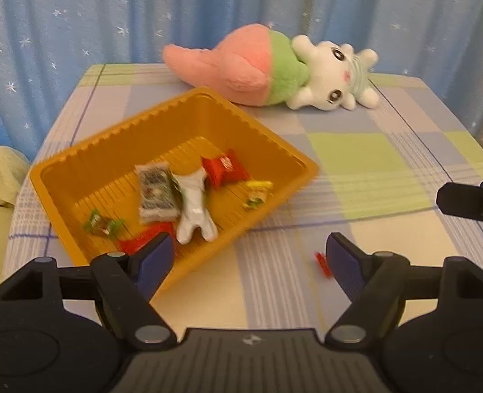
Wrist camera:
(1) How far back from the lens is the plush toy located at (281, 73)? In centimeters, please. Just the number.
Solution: 49.2
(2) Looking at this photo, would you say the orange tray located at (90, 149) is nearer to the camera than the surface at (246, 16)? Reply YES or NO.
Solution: YES
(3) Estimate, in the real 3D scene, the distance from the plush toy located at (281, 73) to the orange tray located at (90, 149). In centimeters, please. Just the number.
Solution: 30.5
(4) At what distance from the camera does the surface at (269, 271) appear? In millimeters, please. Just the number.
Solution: 362
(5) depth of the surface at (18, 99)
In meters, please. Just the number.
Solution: 0.700
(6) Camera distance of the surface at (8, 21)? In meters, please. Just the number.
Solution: 0.548
